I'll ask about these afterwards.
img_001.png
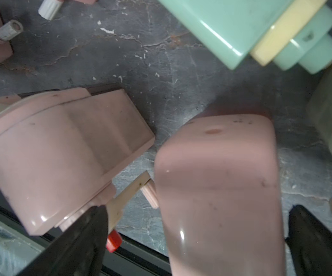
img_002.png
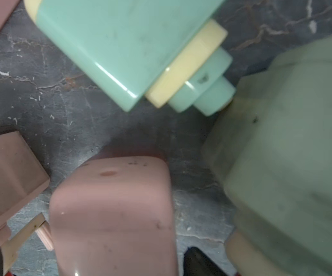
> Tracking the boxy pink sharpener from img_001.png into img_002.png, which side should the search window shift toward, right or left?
left
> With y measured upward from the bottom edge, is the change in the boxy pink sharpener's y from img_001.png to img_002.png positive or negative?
negative
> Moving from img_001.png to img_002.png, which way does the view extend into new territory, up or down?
up
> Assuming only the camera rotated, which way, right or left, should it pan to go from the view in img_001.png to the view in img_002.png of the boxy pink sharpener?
right
